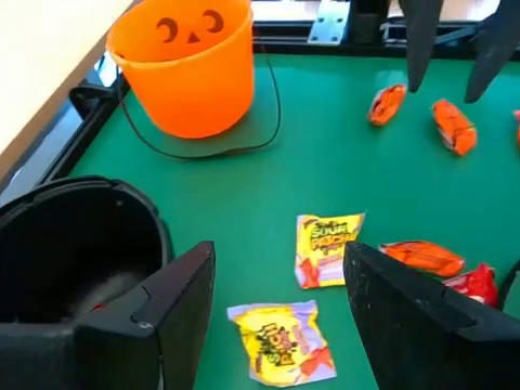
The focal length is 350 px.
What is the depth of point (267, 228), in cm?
37.9
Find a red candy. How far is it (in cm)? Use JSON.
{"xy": [475, 283], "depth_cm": 29.5}
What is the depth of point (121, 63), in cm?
37.6
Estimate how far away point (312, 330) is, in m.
0.30
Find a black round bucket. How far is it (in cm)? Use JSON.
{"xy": [63, 249], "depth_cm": 32.2}
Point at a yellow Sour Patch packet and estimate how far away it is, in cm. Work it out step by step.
Location: (323, 233)
Edges: (327, 285), (330, 217)
Span in pixels = sqrt((330 - 327)^2 + (285 - 217)^2) = 68 px
Actual span ≈ 6.9 cm
Distance from the camera = focal length * actual span / span in pixels = 350 * 6.9 / 68 = 35.5 cm
